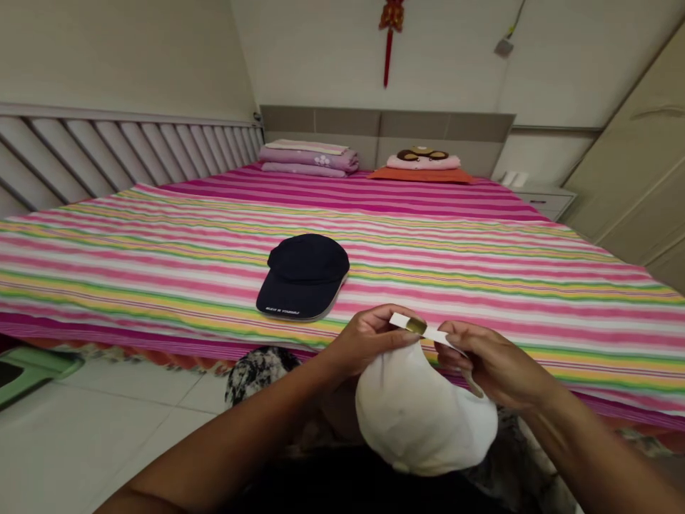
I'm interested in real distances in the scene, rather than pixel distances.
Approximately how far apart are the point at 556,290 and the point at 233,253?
870mm

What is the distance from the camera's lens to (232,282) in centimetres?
55.3

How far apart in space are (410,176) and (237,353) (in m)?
1.584

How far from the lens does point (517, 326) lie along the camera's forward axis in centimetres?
41.4

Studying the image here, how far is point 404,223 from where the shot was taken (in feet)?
2.863

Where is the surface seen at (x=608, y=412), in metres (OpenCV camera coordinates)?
(0.585, 0.453, 0.426)

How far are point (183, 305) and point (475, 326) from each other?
1.826 feet

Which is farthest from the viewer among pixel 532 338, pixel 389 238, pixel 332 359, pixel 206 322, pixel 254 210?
pixel 254 210

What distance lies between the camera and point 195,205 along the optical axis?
3.475 feet

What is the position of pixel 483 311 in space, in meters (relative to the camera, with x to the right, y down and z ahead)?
(0.303, 0.152, 0.446)

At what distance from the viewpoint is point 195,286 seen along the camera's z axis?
54.9 centimetres

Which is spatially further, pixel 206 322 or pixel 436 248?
pixel 436 248

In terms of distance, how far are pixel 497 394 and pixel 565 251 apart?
75.2 centimetres

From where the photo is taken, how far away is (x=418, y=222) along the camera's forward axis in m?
0.888

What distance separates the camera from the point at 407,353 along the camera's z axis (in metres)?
0.214

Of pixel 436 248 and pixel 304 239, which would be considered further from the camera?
pixel 436 248

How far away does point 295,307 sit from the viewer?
461 mm

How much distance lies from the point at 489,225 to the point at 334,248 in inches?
28.10

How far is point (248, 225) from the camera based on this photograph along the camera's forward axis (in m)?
0.841

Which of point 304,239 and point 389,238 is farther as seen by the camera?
point 389,238

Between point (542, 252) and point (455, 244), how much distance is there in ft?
0.893

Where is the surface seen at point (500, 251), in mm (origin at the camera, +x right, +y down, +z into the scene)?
(483, -22, 635)

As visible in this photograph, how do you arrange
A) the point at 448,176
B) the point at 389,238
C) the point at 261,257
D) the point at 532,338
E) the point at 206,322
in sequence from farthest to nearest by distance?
the point at 448,176 > the point at 389,238 > the point at 261,257 > the point at 206,322 > the point at 532,338
